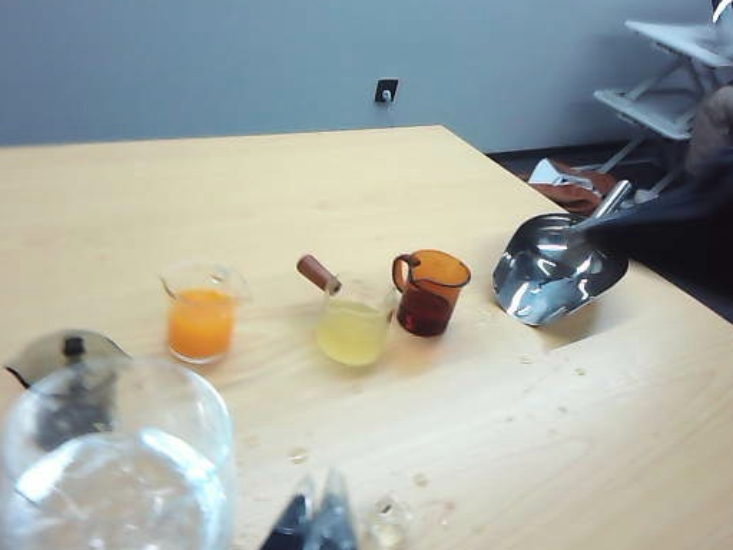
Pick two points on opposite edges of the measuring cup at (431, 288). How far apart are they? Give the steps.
Actual span ≈ 8.0 cm
Edge pixels: (431, 249), (431, 335)
Apparent span = 335 - 249 = 86 px
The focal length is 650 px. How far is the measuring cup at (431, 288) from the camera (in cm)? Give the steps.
Depth = focal length * actual span / apparent span = 650 * 8.0 / 86 = 60.5 cm
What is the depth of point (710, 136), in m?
2.816
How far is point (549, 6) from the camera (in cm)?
271.2
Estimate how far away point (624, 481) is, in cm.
50.3
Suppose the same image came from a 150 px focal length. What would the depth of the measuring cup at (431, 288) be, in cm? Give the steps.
Depth = focal length * actual span / apparent span = 150 * 8.0 / 86 = 14.0 cm
